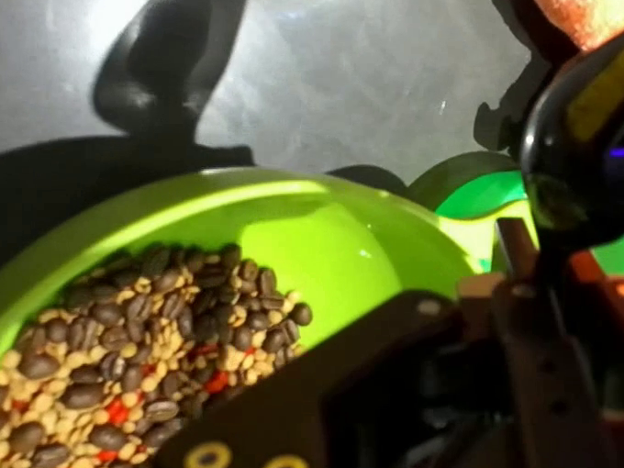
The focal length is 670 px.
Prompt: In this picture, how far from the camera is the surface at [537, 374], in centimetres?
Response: ~9.3 cm.

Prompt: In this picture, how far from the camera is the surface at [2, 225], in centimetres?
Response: ~23.0 cm.

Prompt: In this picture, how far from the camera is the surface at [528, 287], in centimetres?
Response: ~12.4 cm.

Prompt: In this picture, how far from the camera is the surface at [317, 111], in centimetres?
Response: ~26.7 cm.

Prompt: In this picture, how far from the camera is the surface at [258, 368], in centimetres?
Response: ~26.2 cm.

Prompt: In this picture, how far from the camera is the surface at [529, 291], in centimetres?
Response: ~12.3 cm.

